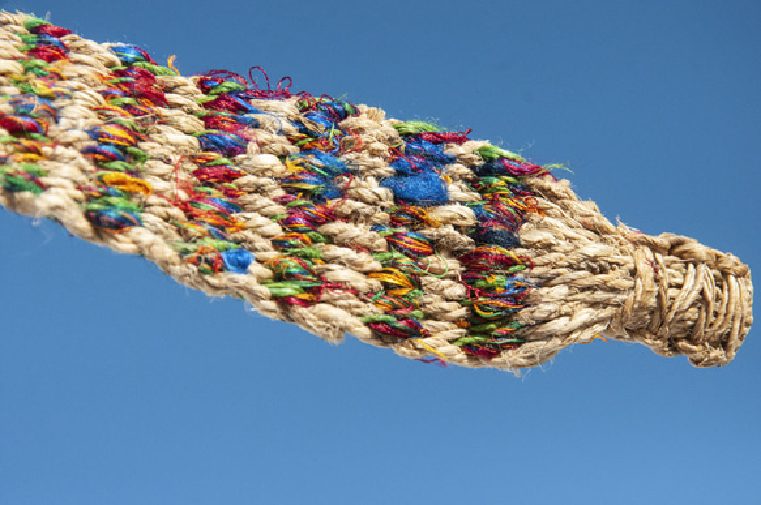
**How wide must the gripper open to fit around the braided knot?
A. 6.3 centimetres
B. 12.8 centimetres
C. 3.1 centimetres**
C.

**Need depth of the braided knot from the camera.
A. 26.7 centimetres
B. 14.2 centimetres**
A.

